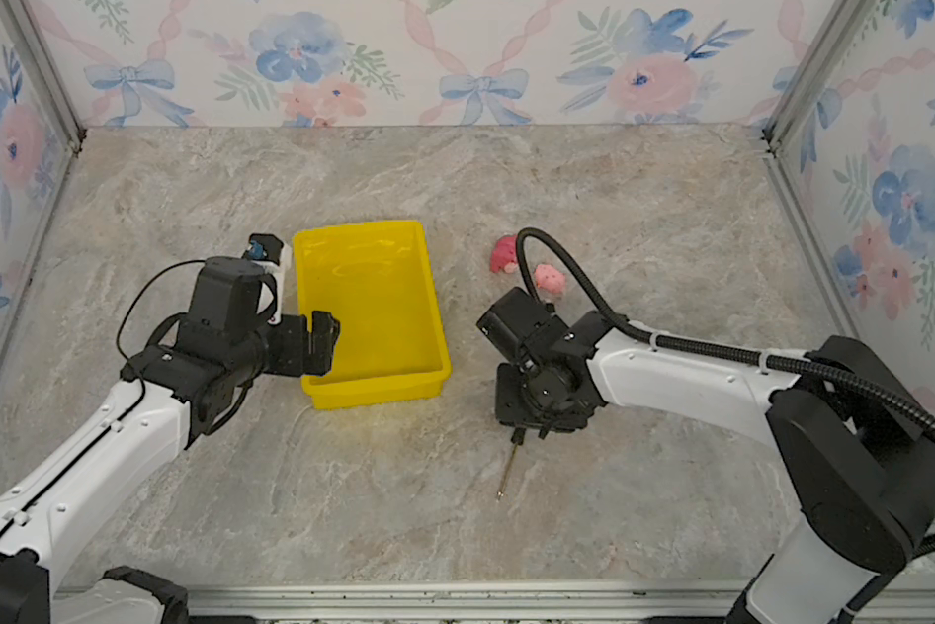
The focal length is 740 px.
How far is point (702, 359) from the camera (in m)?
0.57
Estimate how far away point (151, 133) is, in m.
1.23
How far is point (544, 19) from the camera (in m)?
1.10
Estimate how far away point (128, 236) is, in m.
1.09
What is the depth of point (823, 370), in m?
0.52
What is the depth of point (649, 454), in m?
0.89
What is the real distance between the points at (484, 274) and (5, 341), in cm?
68.3
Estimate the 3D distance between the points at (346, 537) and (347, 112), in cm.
66.6
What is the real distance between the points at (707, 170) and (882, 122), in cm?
24.0
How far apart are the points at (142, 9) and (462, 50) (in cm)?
48.1
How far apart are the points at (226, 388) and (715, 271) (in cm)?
74.3
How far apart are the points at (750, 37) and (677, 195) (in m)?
0.26
